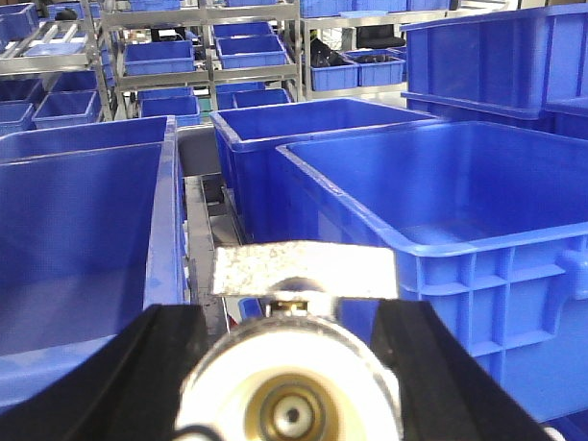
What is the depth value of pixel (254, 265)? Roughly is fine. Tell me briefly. Roughly 11 cm from the viewpoint.
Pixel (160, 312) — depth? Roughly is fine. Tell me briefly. Looks like 11 cm.
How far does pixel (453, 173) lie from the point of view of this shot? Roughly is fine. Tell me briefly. Roughly 72 cm.
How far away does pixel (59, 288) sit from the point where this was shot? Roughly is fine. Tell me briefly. Around 60 cm.
